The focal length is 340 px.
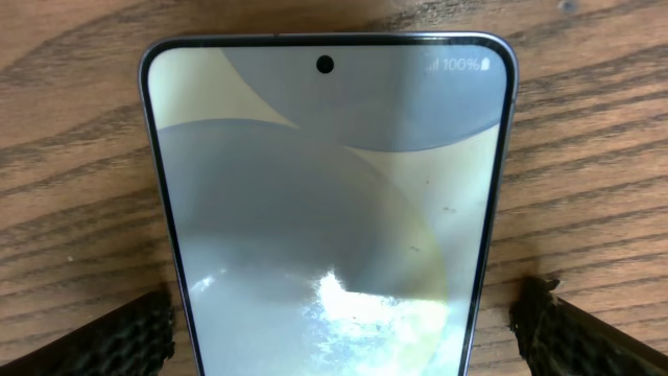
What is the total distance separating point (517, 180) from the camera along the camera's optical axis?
3.28 inches

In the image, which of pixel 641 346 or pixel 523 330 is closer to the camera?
pixel 641 346

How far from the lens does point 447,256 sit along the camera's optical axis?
8.1 cm

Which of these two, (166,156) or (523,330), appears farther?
(523,330)

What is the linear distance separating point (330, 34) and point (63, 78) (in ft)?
0.199

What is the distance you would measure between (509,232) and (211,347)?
3.37 inches

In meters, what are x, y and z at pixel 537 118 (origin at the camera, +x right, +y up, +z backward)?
(0.047, 0.016, -0.078)

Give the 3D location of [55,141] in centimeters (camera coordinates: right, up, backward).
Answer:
(-6.6, 1.1, -8.0)

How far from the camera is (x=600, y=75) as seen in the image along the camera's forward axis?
2.93 inches

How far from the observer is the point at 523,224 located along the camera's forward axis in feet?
0.287

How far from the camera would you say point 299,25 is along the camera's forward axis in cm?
7.1

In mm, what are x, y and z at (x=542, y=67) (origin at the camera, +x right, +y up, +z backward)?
(46, 27, -74)

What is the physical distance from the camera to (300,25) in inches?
2.79

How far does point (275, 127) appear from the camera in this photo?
7.1 cm

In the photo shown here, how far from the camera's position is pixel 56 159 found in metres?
0.081

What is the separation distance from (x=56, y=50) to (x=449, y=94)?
0.275 ft

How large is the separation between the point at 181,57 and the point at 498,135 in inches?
2.59

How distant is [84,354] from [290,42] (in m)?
0.077

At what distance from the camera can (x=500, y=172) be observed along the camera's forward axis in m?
0.074
